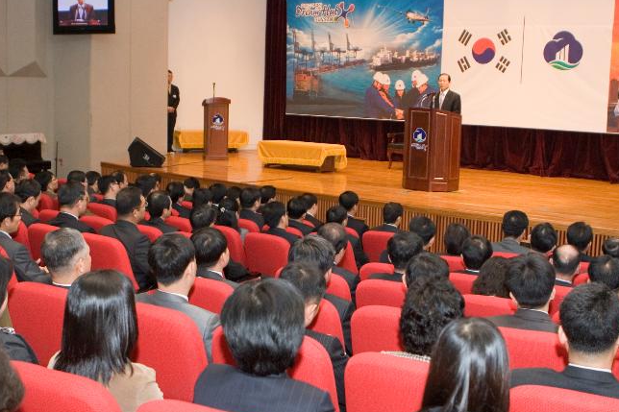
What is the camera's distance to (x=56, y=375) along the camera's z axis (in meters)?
1.88

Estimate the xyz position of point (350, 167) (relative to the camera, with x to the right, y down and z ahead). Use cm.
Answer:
(61, -58, 1228)

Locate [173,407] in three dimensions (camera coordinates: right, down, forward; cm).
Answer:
(-29, 42, 172)

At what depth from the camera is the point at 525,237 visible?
7718 mm

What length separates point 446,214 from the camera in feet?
26.5

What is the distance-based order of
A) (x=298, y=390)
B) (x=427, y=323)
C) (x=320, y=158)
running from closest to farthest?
(x=298, y=390), (x=427, y=323), (x=320, y=158)

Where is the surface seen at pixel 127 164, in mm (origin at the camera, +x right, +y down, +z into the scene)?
(-2582, -587, 11557)

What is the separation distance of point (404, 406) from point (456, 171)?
7.28m

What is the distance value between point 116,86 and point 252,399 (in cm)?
1024

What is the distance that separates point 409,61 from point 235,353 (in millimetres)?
10790

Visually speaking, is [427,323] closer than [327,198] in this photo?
Yes

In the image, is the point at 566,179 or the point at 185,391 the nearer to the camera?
the point at 185,391

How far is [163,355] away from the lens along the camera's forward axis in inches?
108

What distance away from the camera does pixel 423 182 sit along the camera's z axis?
362 inches

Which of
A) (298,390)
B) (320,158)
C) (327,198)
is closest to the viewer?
(298,390)

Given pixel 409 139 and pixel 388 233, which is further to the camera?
pixel 409 139

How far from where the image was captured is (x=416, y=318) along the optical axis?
2.47m

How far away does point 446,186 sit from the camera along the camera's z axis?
30.3 ft

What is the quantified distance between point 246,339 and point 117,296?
41cm

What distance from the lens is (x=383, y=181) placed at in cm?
1023

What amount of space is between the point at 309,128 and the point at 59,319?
457 inches

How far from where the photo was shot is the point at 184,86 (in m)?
13.9

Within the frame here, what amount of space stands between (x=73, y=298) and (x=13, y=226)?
247 cm
